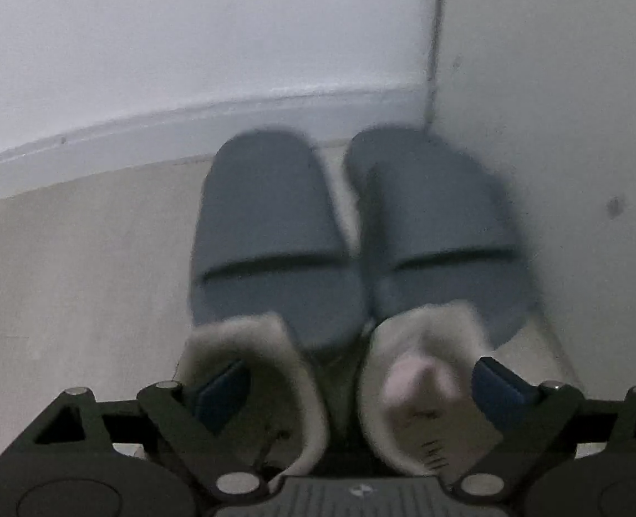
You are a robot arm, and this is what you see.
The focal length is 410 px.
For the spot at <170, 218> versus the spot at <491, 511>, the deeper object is the spot at <170, 218>.
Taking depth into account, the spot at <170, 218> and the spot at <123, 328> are 0.142m apart.
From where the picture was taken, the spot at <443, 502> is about 0.049m away.
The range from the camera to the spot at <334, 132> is 0.489m.
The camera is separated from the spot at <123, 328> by 0.319m.
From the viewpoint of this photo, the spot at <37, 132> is 0.432m away.
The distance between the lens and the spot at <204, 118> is 0.464m.
